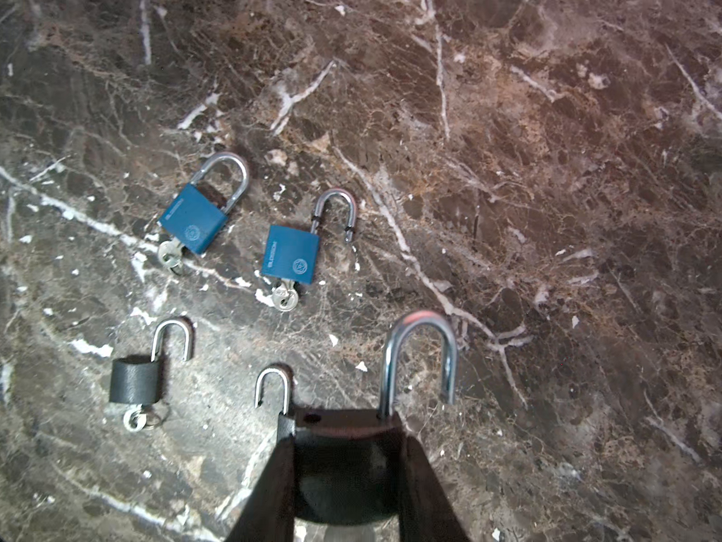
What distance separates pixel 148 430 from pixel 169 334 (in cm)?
6.8

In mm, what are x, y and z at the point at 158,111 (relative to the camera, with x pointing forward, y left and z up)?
(231, 158, 116)

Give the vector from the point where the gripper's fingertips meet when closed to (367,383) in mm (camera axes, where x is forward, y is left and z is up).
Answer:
(132, -11, -25)

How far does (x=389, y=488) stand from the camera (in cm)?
8.5

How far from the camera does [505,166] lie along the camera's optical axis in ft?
0.802

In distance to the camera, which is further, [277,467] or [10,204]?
[10,204]

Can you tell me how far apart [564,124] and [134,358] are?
1.212ft

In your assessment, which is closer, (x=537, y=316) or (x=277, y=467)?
(x=277, y=467)

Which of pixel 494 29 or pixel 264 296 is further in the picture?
pixel 494 29

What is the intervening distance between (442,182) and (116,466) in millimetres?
315

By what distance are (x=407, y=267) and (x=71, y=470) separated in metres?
0.286

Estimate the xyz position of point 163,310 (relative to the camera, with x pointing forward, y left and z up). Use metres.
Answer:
(0.219, 0.149, -0.028)

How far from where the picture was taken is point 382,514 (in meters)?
0.086

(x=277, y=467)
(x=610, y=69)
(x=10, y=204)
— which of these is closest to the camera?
(x=277, y=467)

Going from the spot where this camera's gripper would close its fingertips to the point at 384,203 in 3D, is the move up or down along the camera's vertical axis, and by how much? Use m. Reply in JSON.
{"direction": "up", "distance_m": 0.101}

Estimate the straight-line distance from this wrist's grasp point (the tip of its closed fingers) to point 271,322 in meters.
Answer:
0.146

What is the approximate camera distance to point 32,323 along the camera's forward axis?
212 mm

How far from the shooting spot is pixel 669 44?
0.853 feet

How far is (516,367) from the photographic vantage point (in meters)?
0.232

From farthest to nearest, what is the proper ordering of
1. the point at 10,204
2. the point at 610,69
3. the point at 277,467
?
the point at 610,69 > the point at 10,204 > the point at 277,467

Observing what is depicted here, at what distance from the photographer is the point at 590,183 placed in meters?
0.247

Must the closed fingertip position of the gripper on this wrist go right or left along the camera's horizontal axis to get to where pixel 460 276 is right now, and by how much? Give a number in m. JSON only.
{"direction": "right", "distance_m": 0.082}

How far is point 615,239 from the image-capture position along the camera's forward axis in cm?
24.5

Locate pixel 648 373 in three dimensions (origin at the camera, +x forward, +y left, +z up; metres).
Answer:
(0.238, -0.215, -0.072)

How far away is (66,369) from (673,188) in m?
0.480

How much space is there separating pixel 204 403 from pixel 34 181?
0.207m

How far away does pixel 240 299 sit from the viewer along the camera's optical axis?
0.734ft
